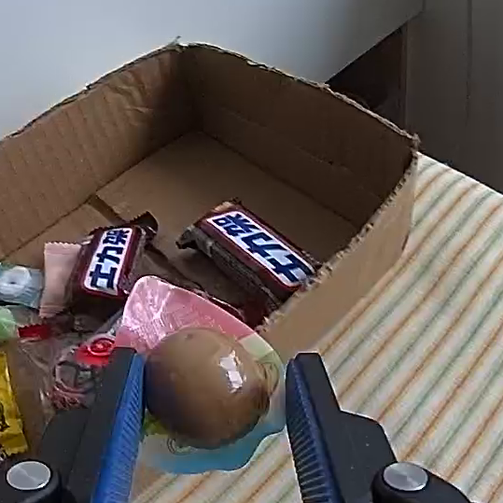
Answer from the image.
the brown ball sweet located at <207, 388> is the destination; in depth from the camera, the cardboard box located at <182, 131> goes closer
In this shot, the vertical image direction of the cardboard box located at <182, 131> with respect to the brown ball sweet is up.
